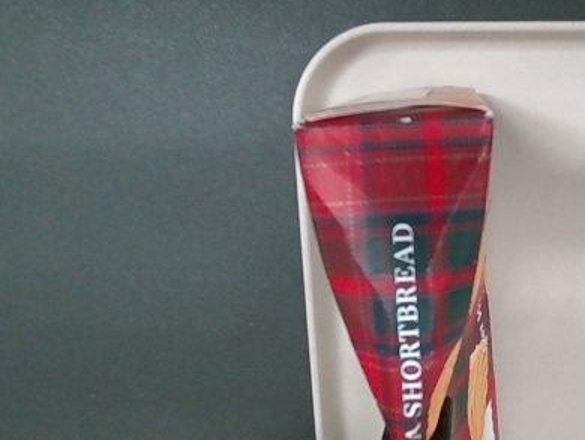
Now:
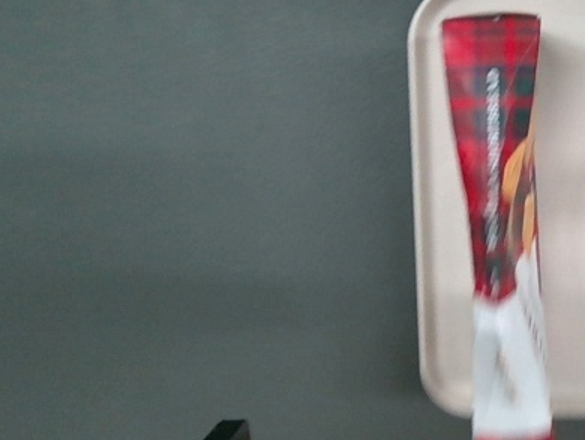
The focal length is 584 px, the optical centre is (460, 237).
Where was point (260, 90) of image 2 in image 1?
[77, 186]
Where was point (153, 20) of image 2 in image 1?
out of view
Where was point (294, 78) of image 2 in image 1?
[128, 169]
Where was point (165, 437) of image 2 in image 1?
out of view
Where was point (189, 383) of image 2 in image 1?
out of view
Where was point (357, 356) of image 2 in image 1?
out of view
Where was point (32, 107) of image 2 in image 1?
out of view
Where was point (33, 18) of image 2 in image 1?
out of view
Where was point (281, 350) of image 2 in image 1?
out of view
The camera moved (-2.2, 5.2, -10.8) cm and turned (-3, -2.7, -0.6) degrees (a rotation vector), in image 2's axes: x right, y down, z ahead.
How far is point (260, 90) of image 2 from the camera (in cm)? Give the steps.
Same point in image 1: (77, 186)
Lens distortion: small
Corrected for the turn = (77, 186) rotated by (3, 2.7, 0.6) degrees = (114, 153)
Disparity in x = 114 - 260 = -146 px
Pixels from centre = 114 - 460 = -346 px
Depth = (focal length · move right - pixels from centre · move ahead) / disparity = (584 · (-2.2) - (-346) · (-10.8)) / (-146) = (-1284.8 - 3736.8) / (-146) = -5021.6 / (-146) = 34.4 cm
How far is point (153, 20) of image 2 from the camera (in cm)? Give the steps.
Same point in image 1: out of view, so can't triangulate
Depth by eye ≈ 32.9 cm
